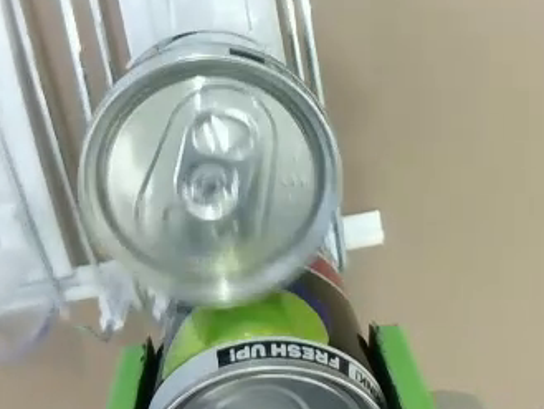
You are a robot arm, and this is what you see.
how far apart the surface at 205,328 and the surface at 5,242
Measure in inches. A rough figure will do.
7 in
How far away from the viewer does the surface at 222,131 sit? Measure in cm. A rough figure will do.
12 cm
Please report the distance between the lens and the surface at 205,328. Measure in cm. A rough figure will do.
13 cm
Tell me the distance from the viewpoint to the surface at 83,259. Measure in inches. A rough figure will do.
11 in
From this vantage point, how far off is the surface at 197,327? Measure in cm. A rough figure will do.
13 cm
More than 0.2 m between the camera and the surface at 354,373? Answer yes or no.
no
